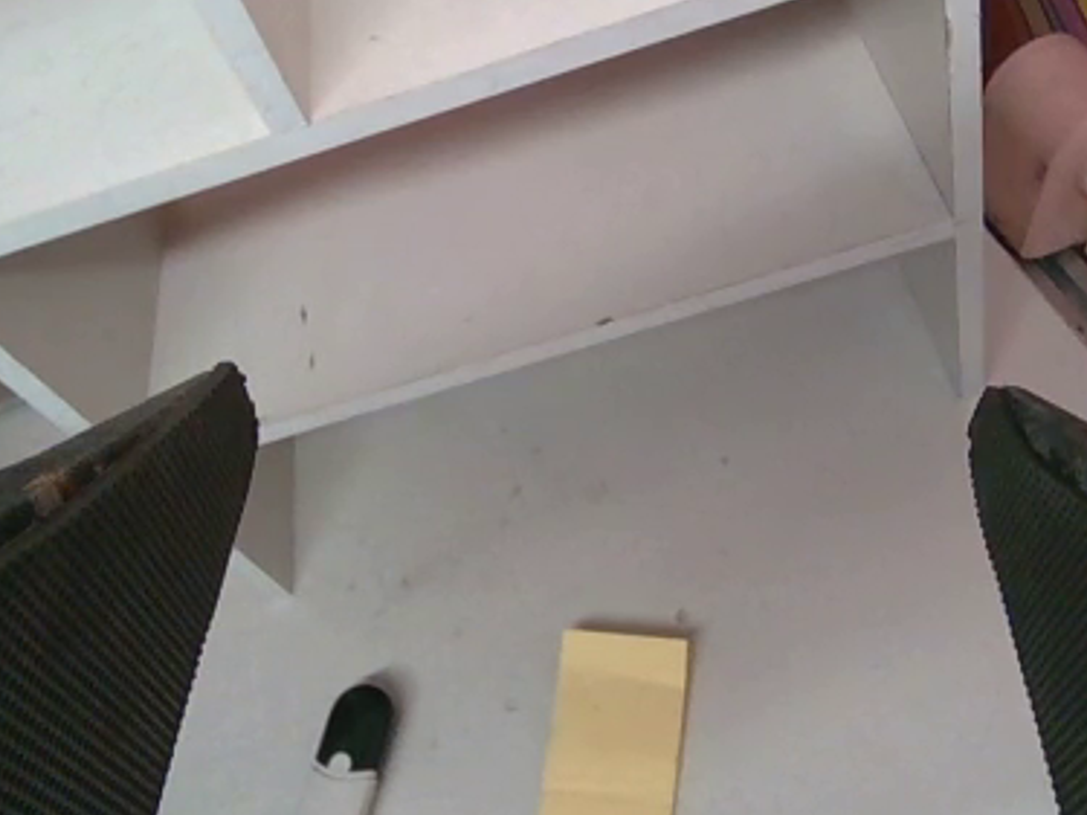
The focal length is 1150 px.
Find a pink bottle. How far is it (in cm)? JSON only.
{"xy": [1068, 129], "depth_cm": 48.6}
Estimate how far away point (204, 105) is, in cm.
33.7
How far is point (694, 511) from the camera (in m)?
0.49
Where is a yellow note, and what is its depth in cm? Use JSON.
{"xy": [615, 738], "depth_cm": 43.9}
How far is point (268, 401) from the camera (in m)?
0.43
